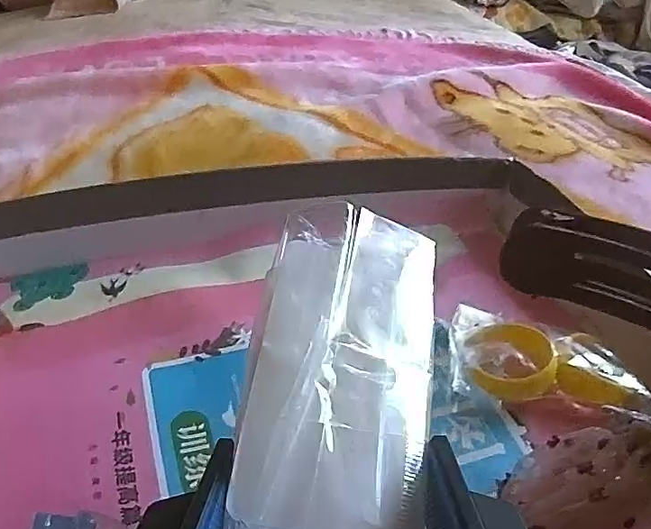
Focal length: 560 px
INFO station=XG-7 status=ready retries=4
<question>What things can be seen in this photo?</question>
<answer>There is a clear plastic package, a yellow item in a clear wrapper, a black object, a pink surface with Chinese writing, a dark-rimmed tray or box, and a patterned blanket.</answer>
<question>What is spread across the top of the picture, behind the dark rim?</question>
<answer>It is a pink blanket with yellow and orange patterns.</answer>
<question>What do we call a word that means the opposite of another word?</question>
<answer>A word that means the opposite of another word is called an antonym.</answer>
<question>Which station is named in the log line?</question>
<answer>The station named in the log line is XG-7.</answer>
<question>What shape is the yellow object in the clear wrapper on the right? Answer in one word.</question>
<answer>Ring</answer>
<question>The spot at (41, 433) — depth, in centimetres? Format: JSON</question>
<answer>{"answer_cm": 16.4}</answer>
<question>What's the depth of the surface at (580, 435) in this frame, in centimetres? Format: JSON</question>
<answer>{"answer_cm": 14.6}</answer>
